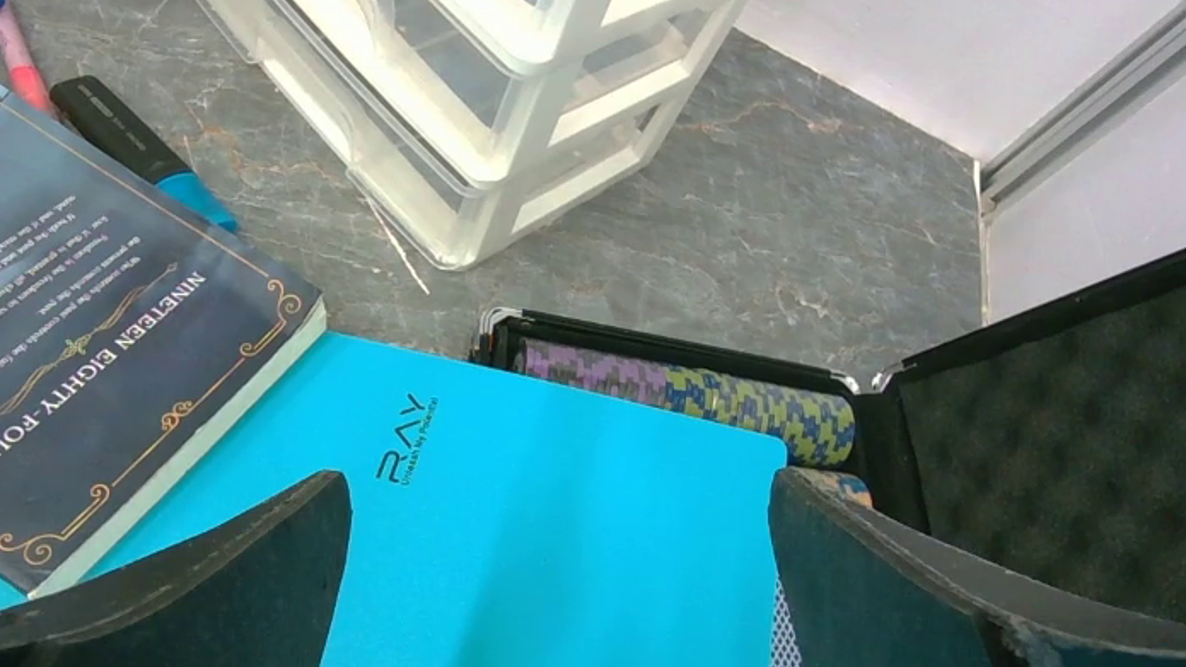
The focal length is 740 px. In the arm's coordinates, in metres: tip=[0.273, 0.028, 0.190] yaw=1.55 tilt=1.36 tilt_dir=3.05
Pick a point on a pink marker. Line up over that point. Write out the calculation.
Pink marker: at (29, 86)
Spot straight below the gripper: (442, 607)
Error right in the image ≈ -0.207 m
Error up in the image ≈ 0.232 m
Image right, in the arm's axes = (cos(yaw), sin(yaw)) = (cos(1.55), sin(1.55)) = (0.021, 1.000)
Image up, in the arm's axes = (-sin(yaw), cos(yaw)) = (-1.000, 0.021)
Move = error right × image right + error up × image up = -0.207 × (0.021, 1.000) + 0.232 × (-1.000, 0.021) = (-0.236, -0.202) m
New position = tip + move = (0.273, 0.028) + (-0.236, -0.202) = (0.037, -0.174) m
Length of the move = √((-0.236)² + (-0.202)²) = 0.311 m
Lined up before moving (within 0.02 m)? 0.311 ≥ 0.02, so no
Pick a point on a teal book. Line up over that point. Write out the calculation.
Teal book: at (546, 666)
Spot straight below the gripper: (442, 607)
Error right in the image ≈ 0.036 m
Error up in the image ≈ -0.019 m
Image right, in the arm's axes = (cos(yaw), sin(yaw)) = (cos(1.55), sin(1.55)) = (0.021, 1.000)
Image up, in the arm's axes = (-sin(yaw), cos(yaw)) = (-1.000, 0.021)
Move = error right × image right + error up × image up = 0.036 × (0.021, 1.000) + (-0.019) × (-1.000, 0.021) = (0.020, 0.036) m
New position = tip + move = (0.273, 0.028) + (0.020, 0.036) = (0.293, 0.064) m
Length of the move = √(0.020² + 0.036²) = 0.041 m
Lined up before moving (within 0.02 m)? 0.041 ≥ 0.02, so no
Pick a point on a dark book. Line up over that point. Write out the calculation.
Dark book: at (74, 328)
Spot straight below the gripper: (442, 607)
Error right in the image ≈ -0.146 m
Error up in the image ≈ 0.096 m
Image right, in the arm's axes = (cos(yaw), sin(yaw)) = (cos(1.55), sin(1.55)) = (0.021, 1.000)
Image up, in the arm's axes = (-sin(yaw), cos(yaw)) = (-1.000, 0.021)
Move = error right × image right + error up × image up = -0.146 × (0.021, 1.000) + 0.096 × (-1.000, 0.021) = (-0.099, -0.144) m
New position = tip + move = (0.273, 0.028) + (-0.099, -0.144) = (0.174, -0.116) m
Length of the move = √((-0.099)² + (-0.144)²) = 0.175 m
Lined up before moving (within 0.02 m)? 0.175 ≥ 0.02, so no
